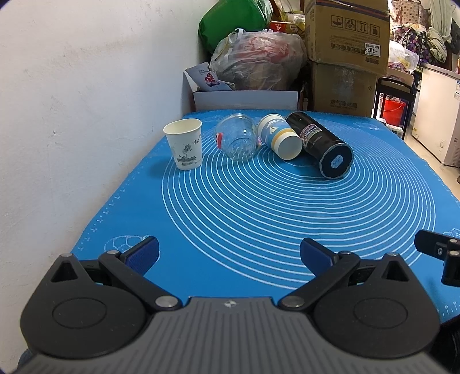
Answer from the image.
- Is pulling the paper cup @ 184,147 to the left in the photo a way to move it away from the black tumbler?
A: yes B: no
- A
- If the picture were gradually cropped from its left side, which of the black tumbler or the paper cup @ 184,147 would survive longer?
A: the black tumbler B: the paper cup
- A
